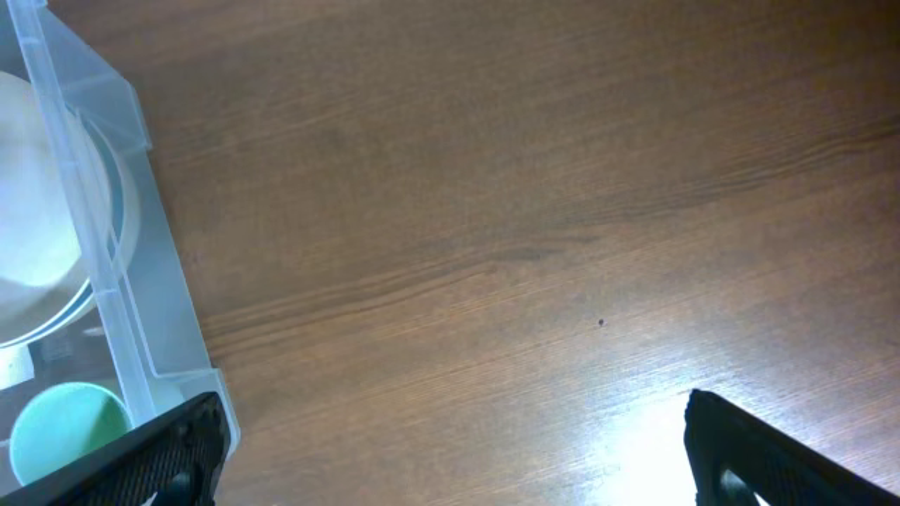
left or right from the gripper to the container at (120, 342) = left
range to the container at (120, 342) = 0.266 metres
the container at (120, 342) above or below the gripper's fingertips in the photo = above
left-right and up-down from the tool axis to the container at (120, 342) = left 0.192 metres; down 0.087 metres
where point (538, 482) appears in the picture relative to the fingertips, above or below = below
